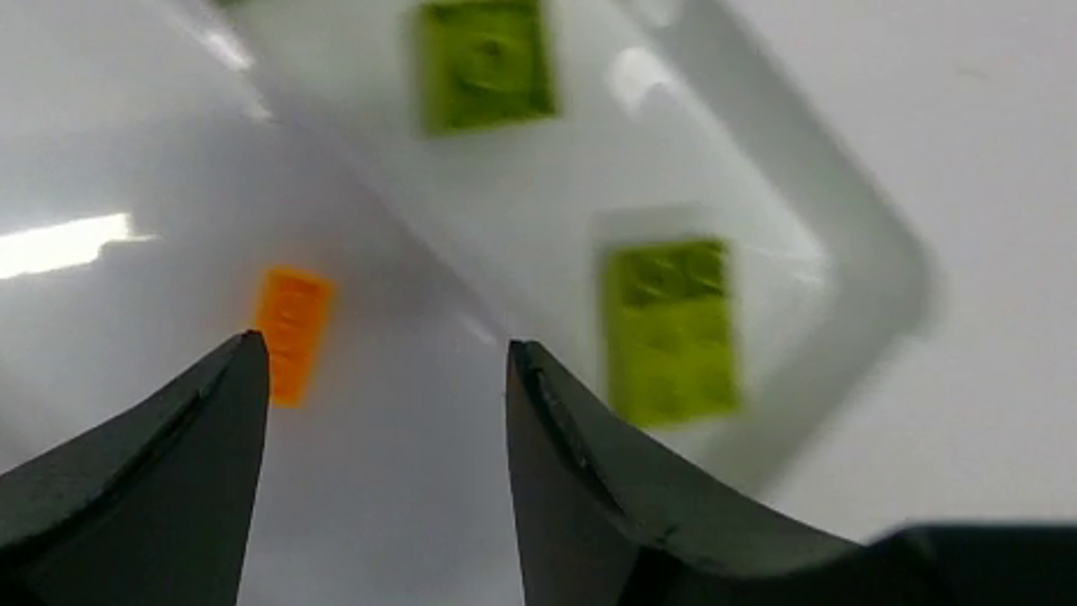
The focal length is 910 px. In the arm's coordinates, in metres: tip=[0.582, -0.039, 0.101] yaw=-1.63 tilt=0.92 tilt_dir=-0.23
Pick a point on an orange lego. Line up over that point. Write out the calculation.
Orange lego: pixel (293, 333)
Spot straight below the gripper: (330, 322)
Offset right in the image ≈ -0.010 m
Offset up in the image ≈ -0.003 m
Image right, in the arm's axes = (cos(yaw), sin(yaw)) = (cos(-1.63), sin(-1.63)) = (-0.059, -0.998)
Image up, in the arm's axes = (-sin(yaw), cos(yaw)) = (0.998, -0.059)
Move = offset right × image right + offset up × image up = -0.010 × (-0.059, -0.998) + (-0.003) × (0.998, -0.059) = (-0.002, 0.010) m
Goal = tip + move = (0.582, -0.039) + (-0.002, 0.010) = (0.580, -0.029) m
Distance to move = √((-0.002)² + 0.010²) = 0.010 m
Already lined up (within 0.02 m)? 0.010 < 0.02, so yes
